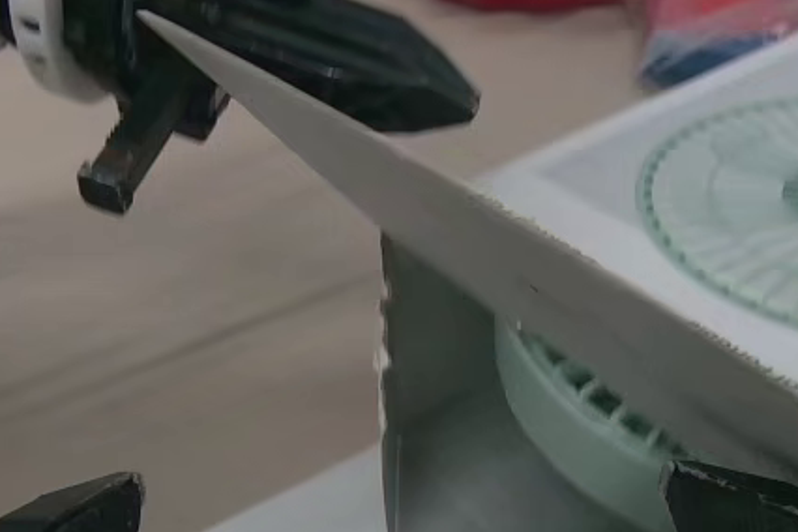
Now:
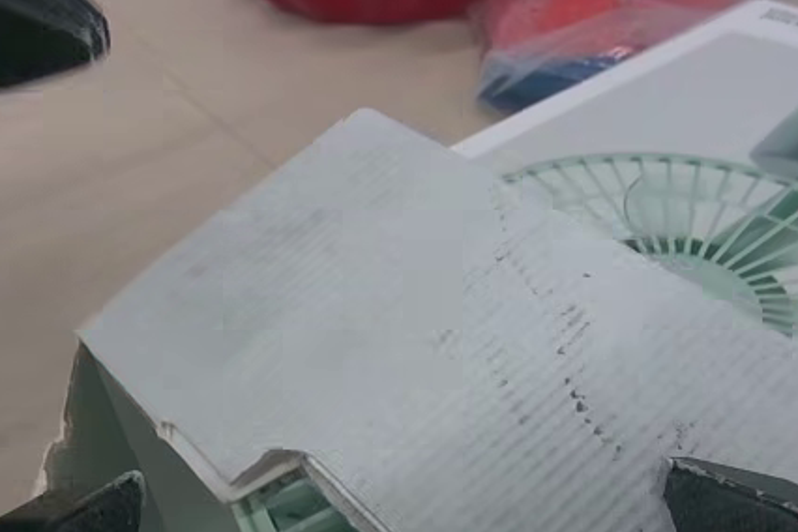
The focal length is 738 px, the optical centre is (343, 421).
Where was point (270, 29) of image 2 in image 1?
[433, 17]
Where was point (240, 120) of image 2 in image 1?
hidden
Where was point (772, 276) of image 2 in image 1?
out of view
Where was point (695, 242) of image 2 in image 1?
out of view
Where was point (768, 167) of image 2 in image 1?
out of view
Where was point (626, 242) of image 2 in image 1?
out of view
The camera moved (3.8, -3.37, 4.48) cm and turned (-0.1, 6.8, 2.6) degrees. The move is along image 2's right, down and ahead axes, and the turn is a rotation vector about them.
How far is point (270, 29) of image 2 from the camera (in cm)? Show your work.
Same point in image 1: (433, 17)
Lens distortion: small
Corrected for the turn = (433, 17) rotated by (0.1, -6.8, -2.6) degrees = (327, 16)
Disparity in x = 327 - 270 = 57 px
Pixels from centre = 327 - 343 = -16 px
Depth = (focal length * move right - pixels from centre * move ahead) / disparity = (738 * 3.8 - (-16) * 4.48) / 57 = (2804.4 - (-71.68)) / 57 = 2876.08 / 57 = 50.5 cm
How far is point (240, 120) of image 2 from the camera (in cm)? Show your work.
Same point in image 1: hidden, so can't triangulate
Estimated depth ≈ 40.4 cm
